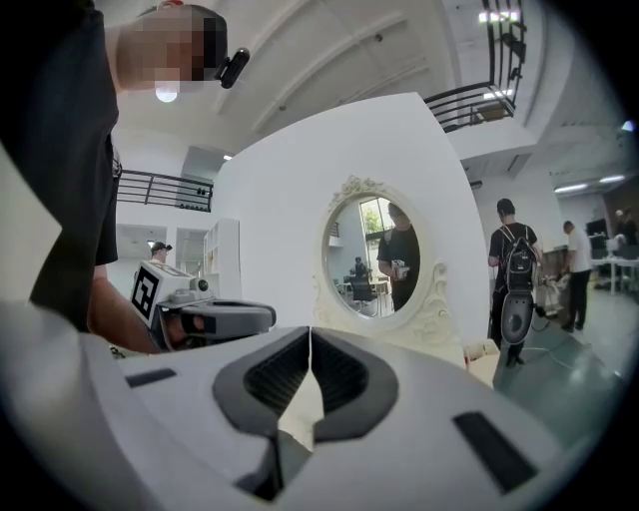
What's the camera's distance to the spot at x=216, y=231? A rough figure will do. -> 65 inches
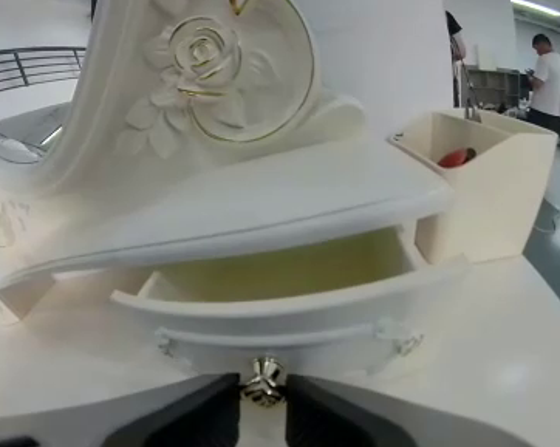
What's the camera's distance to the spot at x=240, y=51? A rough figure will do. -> 6 inches
